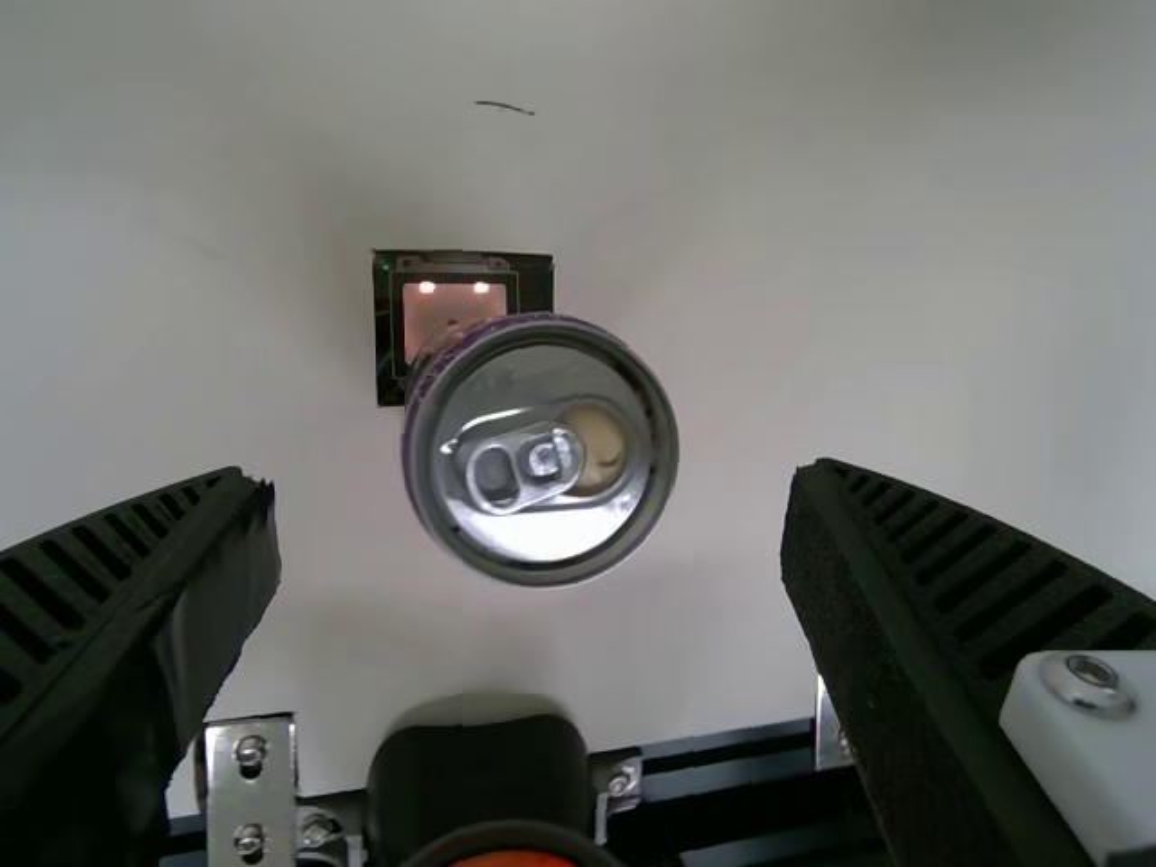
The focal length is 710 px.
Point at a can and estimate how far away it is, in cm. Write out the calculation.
Location: (539, 443)
Opposite edges: (403, 449), (678, 449)
Size in pixels = 678 - 403 = 275 px
True size ≈ 5.6 cm
Distance = focal length × true size / size in pixels = 710 × 5.6 / 275 = 14.5 cm
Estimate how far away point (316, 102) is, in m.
0.258
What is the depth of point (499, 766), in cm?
28.3
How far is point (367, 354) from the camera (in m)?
0.275
